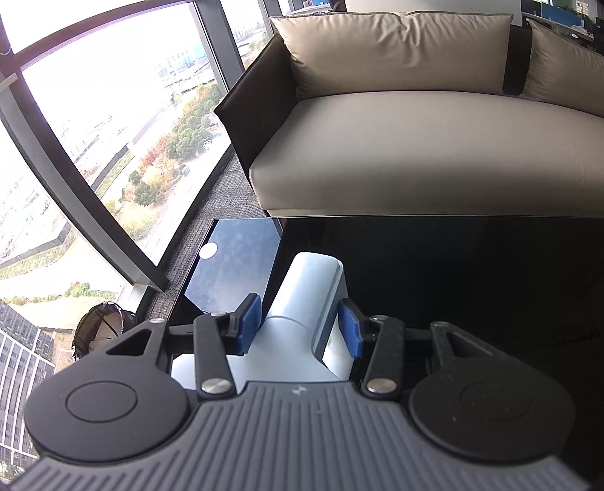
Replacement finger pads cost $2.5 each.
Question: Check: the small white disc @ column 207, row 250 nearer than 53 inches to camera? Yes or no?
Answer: yes

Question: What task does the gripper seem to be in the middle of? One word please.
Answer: Grasping

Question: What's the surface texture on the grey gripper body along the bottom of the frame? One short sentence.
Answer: It has parallel raised ridges running along it.

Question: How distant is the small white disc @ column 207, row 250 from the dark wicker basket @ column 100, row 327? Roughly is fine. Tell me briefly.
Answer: I get 26 inches.

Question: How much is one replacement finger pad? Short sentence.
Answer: One replacement finger pad costs $2.5.

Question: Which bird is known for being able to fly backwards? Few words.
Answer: The hummingbird

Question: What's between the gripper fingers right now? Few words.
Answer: A smooth white plastic-looking object

